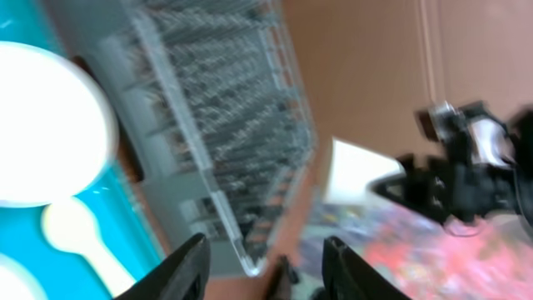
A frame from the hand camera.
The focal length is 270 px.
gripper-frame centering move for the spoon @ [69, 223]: Left: 17.9 cm and down: 9.4 cm.
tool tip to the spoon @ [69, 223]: 23.4 cm.
